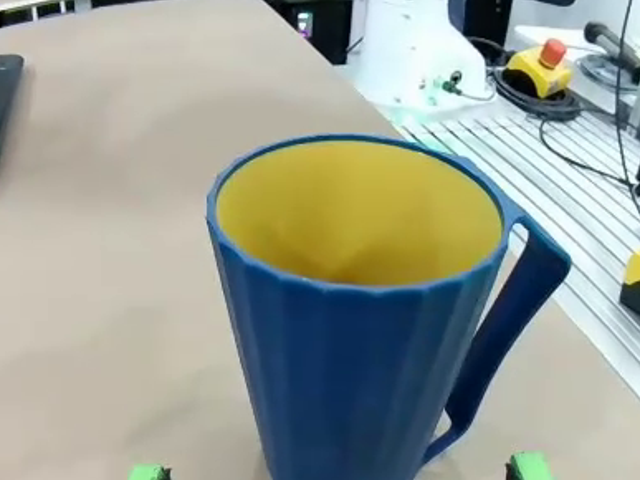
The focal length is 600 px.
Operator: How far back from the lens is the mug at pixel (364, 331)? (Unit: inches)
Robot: About 5.2 inches
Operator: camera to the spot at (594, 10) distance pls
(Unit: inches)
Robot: About 98.5 inches
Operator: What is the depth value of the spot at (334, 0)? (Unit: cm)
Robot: About 252.7 centimetres
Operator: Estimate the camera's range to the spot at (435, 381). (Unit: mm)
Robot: About 155 millimetres
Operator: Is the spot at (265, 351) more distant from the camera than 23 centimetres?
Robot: No
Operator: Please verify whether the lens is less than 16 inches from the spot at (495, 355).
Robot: Yes
